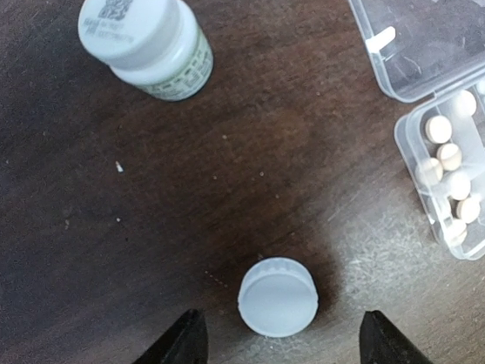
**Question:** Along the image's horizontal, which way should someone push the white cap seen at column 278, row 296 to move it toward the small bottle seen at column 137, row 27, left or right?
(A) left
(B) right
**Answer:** A

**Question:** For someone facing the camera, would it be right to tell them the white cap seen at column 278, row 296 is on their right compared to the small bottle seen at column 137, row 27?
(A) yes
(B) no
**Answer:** B

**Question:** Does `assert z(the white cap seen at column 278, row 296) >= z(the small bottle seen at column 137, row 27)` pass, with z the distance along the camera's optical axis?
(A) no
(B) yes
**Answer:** B

